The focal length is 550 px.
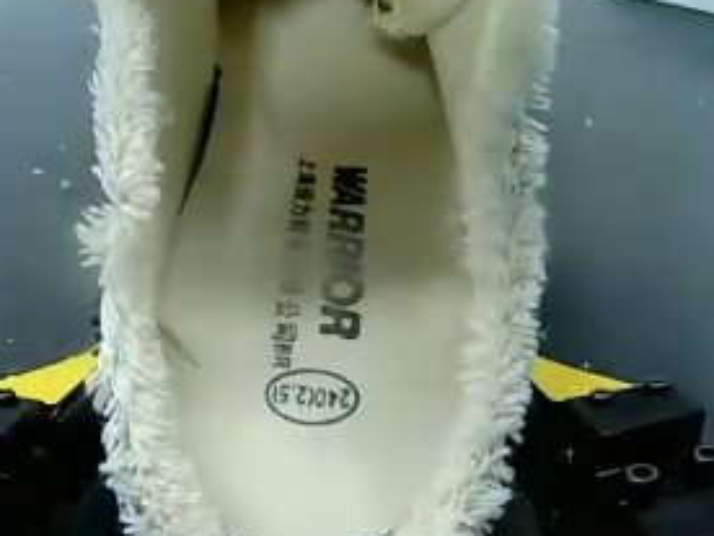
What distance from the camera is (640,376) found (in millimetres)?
136

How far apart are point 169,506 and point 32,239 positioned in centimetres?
10.3

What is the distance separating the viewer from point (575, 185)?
6.93 inches

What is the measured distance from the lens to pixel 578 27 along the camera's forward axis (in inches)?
9.68

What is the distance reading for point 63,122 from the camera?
166 millimetres

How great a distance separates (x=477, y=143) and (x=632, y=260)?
0.101 metres

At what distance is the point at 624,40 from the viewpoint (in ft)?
0.806

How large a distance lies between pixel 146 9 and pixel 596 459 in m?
0.103

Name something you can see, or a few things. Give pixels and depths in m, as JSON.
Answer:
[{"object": "printed insole", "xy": [311, 304], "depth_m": 0.109}, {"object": "shoe", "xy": [319, 203], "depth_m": 0.118}]

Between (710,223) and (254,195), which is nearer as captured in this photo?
(254,195)

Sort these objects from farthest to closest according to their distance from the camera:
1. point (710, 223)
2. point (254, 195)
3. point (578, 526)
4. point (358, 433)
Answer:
1. point (710, 223)
2. point (254, 195)
3. point (358, 433)
4. point (578, 526)

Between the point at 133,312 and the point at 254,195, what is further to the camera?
the point at 254,195

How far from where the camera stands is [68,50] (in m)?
0.191

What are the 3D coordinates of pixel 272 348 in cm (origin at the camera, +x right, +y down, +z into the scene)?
(-1.6, 1.6, 10.3)

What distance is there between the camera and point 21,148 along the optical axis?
0.156 metres

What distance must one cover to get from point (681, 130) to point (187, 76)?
0.671ft

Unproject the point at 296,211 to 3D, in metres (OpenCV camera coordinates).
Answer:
(-0.013, -0.012, 0.117)

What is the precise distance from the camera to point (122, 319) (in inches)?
3.09
